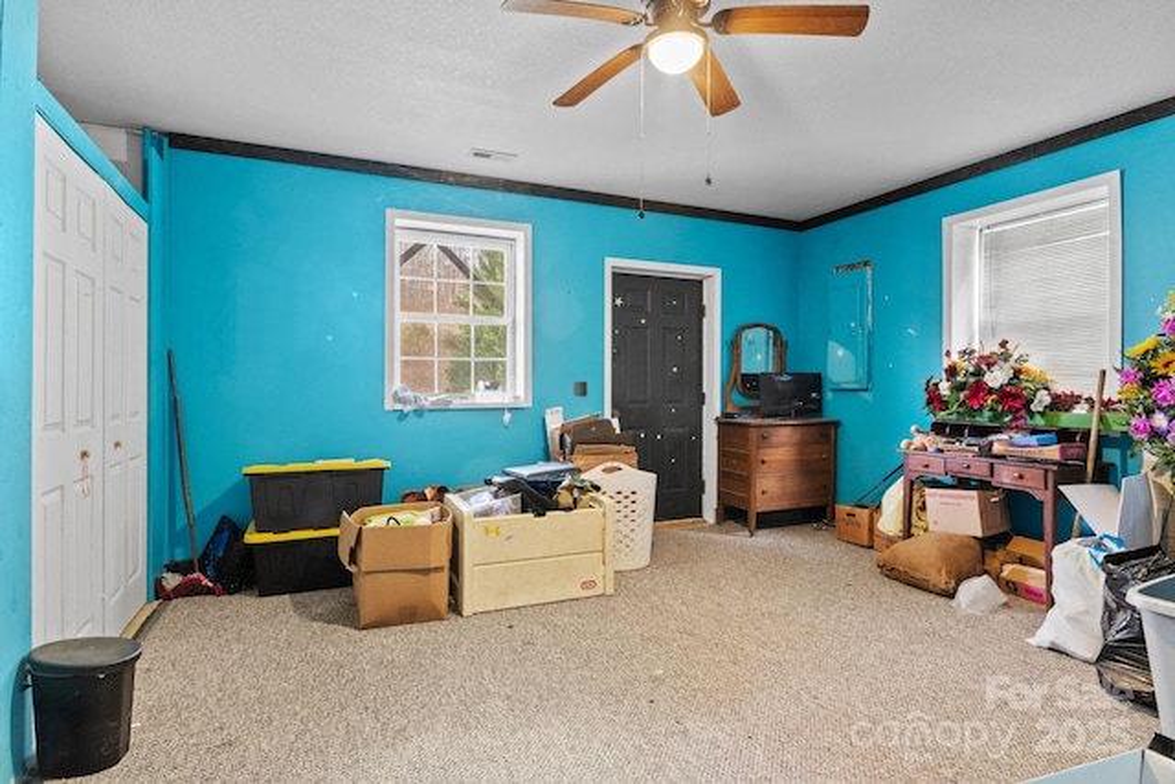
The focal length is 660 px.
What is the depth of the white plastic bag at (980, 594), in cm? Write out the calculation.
Edges: (952, 601), (1007, 600)
Actual size: about 28.1 cm
Apparent size = sqrt((1007 - 952)^2 + (601 - 600)^2) = 55 px
Distance = focal length * actual size / apparent size = 660 * 28.1 / 55 = 337.2 cm
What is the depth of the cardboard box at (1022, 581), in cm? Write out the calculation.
Edges: (998, 577), (1045, 589)
Actual size: about 26.0 cm
Apparent size = sqrt((1045 - 998)^2 + (589 - 577)^2) = 49 px
Distance = focal length * actual size / apparent size = 660 * 26.0 / 49 = 350.2 cm
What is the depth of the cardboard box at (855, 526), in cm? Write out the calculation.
Edges: (858, 504), (858, 546)
Actual size: about 29.8 cm
Apparent size = 546 - 504 = 42 px
Distance = focal length * actual size / apparent size = 660 * 29.8 / 42 = 468.3 cm
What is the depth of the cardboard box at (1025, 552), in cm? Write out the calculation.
Edges: (1005, 552), (1045, 552)
Actual size: about 21.6 cm
Apparent size = 1045 - 1005 = 40 px
Distance = focal length * actual size / apparent size = 660 * 21.6 / 40 = 356.4 cm
